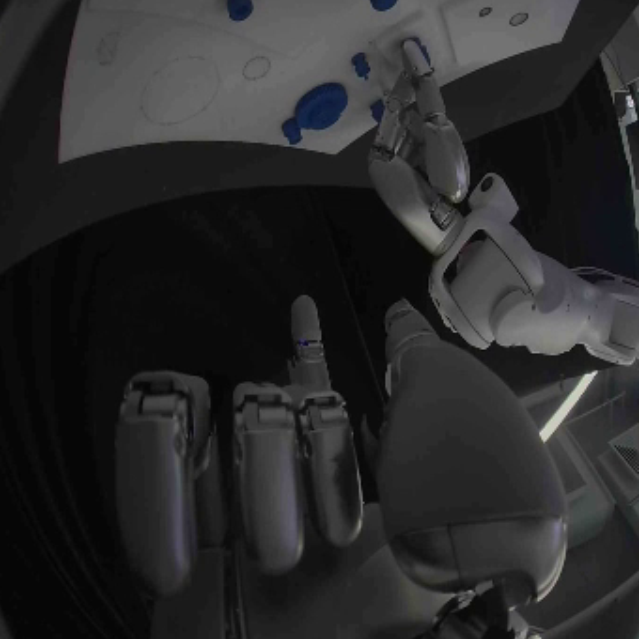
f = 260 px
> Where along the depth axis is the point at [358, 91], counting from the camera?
About 10.3 inches.
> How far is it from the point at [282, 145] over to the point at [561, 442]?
roughly 112.4 inches
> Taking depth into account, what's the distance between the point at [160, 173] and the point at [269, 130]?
Approximately 5.1 inches.
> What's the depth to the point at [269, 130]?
Roughly 10.8 inches from the viewpoint.
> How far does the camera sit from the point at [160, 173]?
Estimated at 9.5 inches.
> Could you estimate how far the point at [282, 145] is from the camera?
Roughly 12.6 inches.
